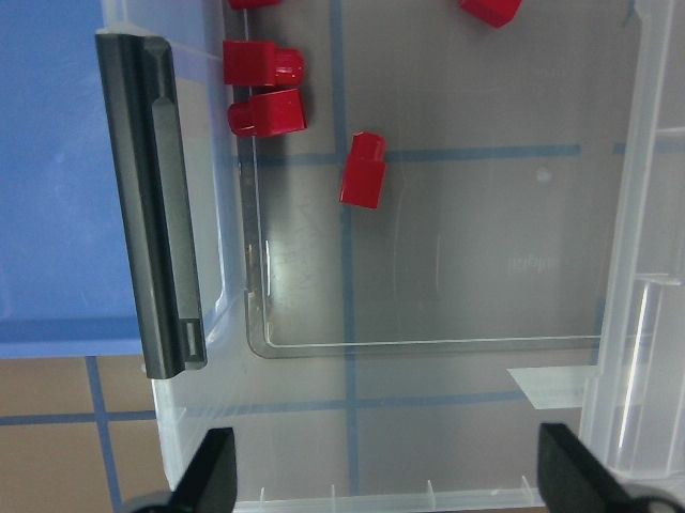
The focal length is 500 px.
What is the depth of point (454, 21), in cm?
39.2
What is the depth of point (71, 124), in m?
0.399
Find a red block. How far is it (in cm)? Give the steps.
Pixel: (365, 168)
Opposite edges: (357, 205), (372, 133)
Size in pixels = √((372 - 357)² + (205 - 133)²) = 74 px
True size ≈ 5.8 cm
Distance from the camera = focal length · true size / size in pixels = 500 · 5.8 / 74 = 39.2 cm
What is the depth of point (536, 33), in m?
0.398
